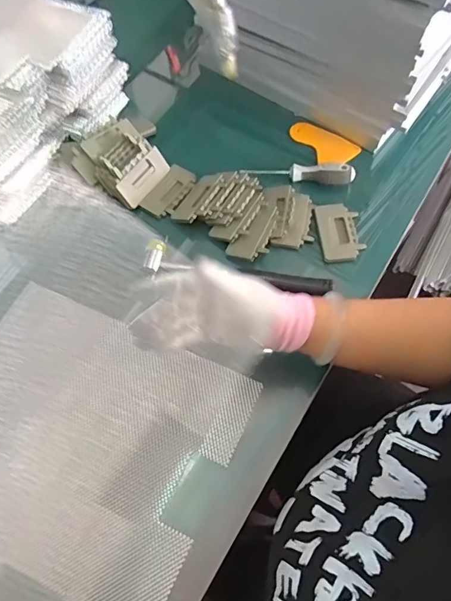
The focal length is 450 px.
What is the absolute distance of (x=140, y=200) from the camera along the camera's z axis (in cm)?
62.0

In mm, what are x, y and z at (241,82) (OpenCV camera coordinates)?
(25, -346, 718)

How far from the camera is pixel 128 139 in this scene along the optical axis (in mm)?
622

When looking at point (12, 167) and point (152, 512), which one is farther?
point (12, 167)

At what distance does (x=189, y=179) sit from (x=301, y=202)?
0.164 meters

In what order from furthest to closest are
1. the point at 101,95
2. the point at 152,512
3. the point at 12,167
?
the point at 101,95
the point at 12,167
the point at 152,512

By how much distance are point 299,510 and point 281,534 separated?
25 mm

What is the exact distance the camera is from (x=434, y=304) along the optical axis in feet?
1.478

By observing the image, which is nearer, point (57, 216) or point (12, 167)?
point (57, 216)

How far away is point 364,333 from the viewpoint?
43.3 centimetres

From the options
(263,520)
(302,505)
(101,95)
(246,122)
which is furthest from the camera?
(263,520)

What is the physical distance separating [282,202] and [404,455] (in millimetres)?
389

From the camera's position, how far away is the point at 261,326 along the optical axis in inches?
16.81

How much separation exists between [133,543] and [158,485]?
0.057m

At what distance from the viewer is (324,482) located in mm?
350

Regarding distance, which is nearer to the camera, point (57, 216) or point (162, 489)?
point (57, 216)

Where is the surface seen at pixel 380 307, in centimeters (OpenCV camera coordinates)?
(15.7, 0.7, 44.6)

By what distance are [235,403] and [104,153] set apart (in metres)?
0.382

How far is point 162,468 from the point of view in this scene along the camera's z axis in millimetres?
462

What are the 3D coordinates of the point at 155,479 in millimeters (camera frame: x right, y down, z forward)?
(-73, 185, 457)

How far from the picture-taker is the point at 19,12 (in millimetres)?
627

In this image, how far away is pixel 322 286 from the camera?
0.540 metres

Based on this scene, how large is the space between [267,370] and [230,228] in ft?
0.637
